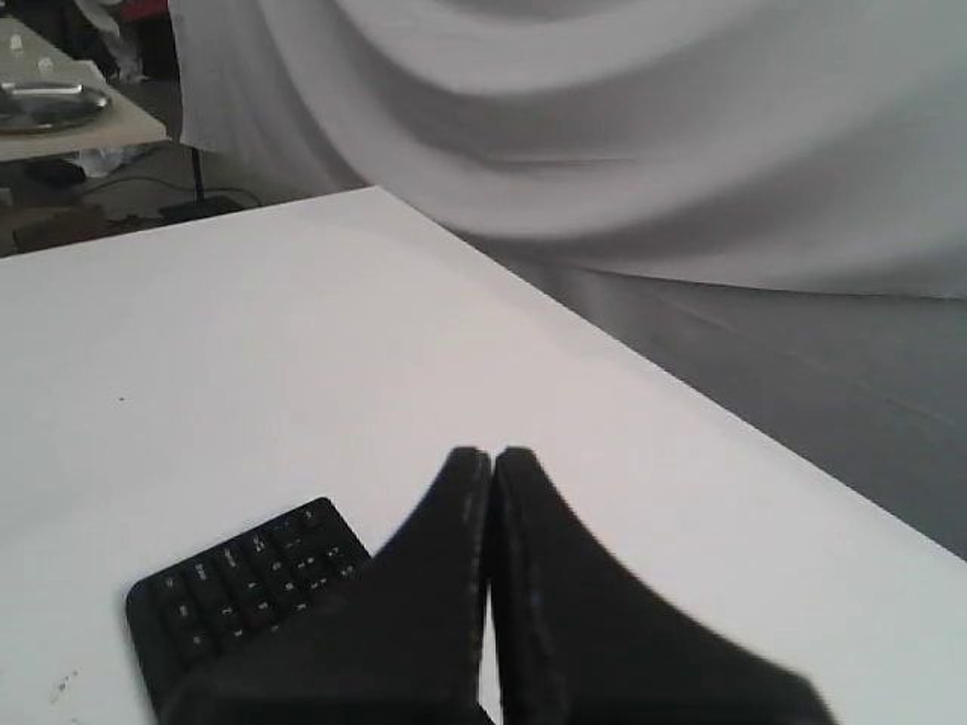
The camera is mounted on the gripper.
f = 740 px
Input: Using the camera on my hand, how far up or down is the keyboard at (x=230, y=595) from where I point, in metres?
Output: Down: 0.245 metres.
Input: If we only count the gripper's forward direction, how far is the keyboard from the fingertips, in metres?
Output: 0.284 metres.
Input: Can you see if the keyboard is left of the fingertips? (Y/N)
Output: Y.
